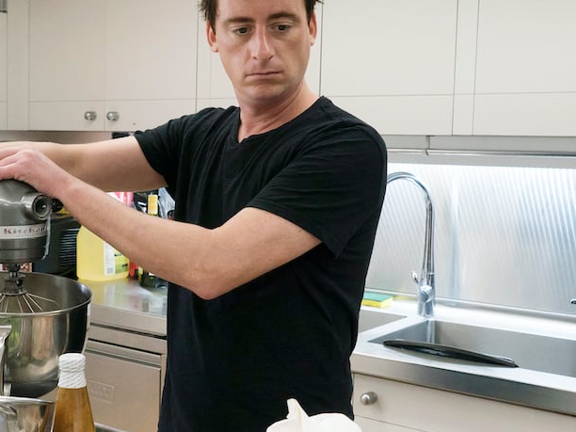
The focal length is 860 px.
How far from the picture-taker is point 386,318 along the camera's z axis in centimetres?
286

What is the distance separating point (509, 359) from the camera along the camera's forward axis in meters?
2.55

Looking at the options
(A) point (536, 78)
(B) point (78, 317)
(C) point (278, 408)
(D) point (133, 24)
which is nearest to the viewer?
(B) point (78, 317)

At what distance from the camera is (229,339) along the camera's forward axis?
145cm

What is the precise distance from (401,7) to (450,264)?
898 mm

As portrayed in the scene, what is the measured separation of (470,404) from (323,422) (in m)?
1.51

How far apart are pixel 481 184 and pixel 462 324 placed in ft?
1.56

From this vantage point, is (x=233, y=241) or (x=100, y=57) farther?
(x=100, y=57)

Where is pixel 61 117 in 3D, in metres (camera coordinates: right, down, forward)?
(-0.93, -0.41, 3.48)

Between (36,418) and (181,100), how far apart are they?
2246mm

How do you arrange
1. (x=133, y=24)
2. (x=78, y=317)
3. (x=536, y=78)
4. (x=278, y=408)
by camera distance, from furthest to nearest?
(x=133, y=24)
(x=536, y=78)
(x=278, y=408)
(x=78, y=317)

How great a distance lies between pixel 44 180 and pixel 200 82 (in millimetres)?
1944

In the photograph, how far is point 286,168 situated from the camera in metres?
1.39

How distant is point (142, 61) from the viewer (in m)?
3.21

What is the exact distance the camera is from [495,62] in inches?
99.3

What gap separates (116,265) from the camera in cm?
326

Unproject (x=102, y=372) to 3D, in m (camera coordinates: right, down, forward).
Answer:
(-0.62, 0.52, 2.84)

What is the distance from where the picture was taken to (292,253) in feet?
4.36

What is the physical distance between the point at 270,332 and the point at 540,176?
167 cm

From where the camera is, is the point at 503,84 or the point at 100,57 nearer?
the point at 503,84

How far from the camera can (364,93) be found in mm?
2732

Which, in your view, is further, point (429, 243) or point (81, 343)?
point (429, 243)

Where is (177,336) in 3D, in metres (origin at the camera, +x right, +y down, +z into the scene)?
(-0.20, 0.22, 1.55)
